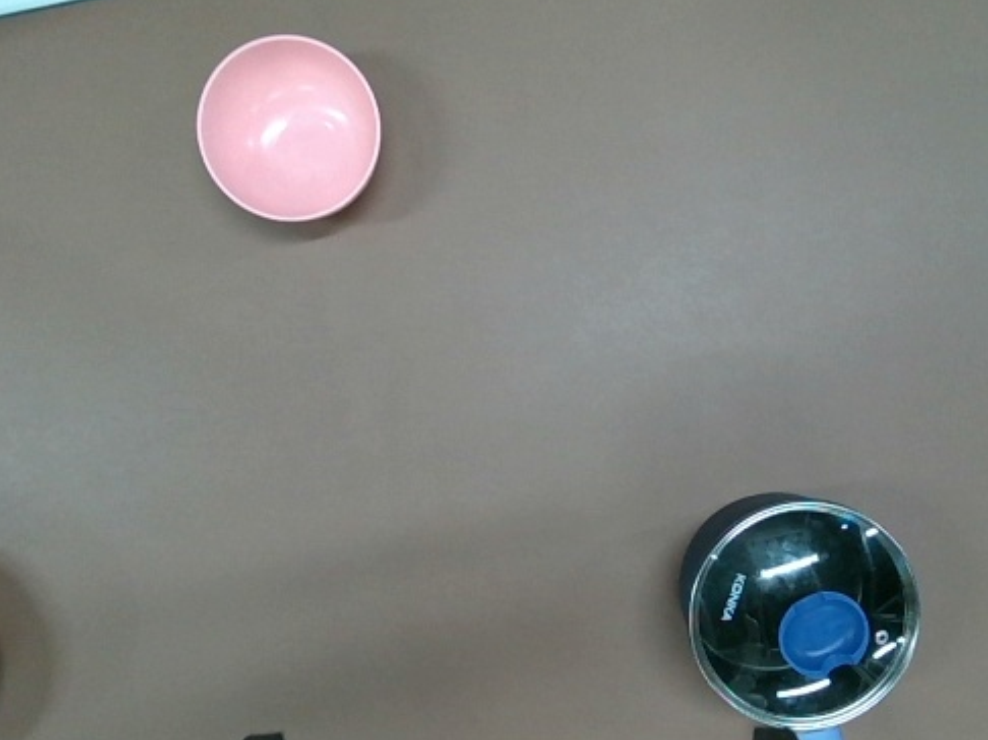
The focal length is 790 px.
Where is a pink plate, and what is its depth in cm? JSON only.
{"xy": [287, 108], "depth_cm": 61.5}
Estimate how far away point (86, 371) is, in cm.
64.7
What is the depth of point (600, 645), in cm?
66.7
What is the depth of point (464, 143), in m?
0.632
